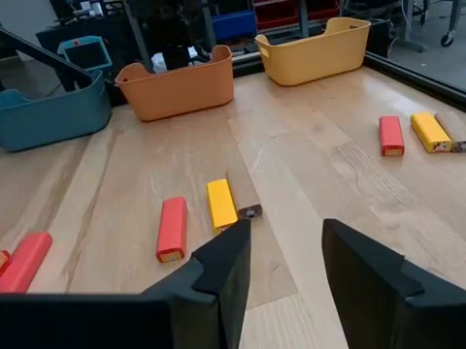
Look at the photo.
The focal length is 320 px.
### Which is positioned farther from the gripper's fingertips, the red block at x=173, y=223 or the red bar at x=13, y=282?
red bar

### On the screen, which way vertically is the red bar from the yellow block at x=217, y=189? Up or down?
down

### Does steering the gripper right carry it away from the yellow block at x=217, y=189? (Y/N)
Y.

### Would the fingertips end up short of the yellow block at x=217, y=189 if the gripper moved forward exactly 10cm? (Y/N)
Y.

